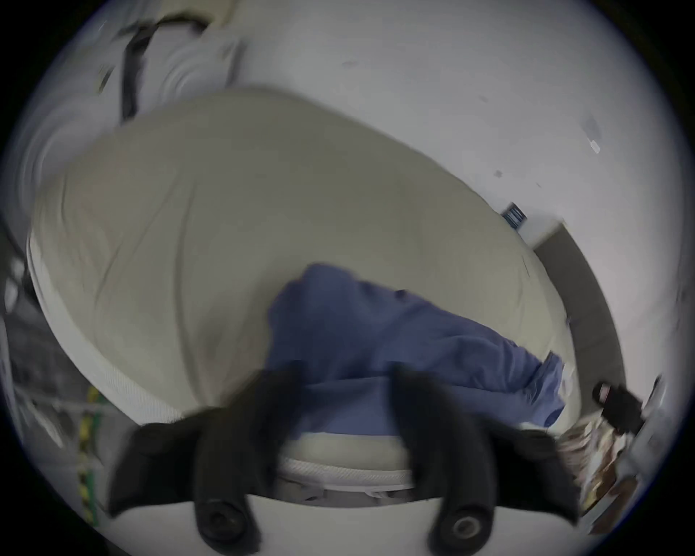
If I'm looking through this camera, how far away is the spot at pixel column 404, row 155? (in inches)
24 in.
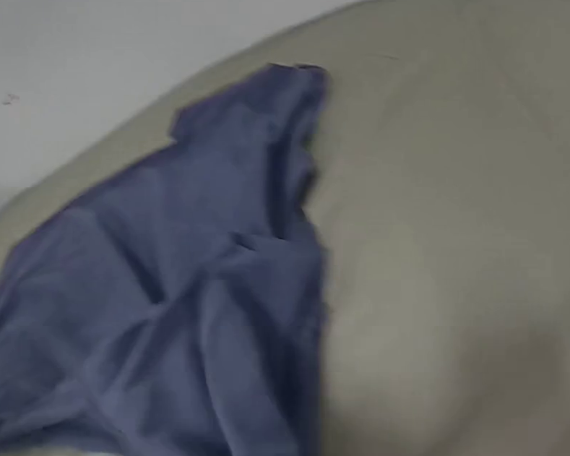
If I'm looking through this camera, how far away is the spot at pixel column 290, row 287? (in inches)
9 in.
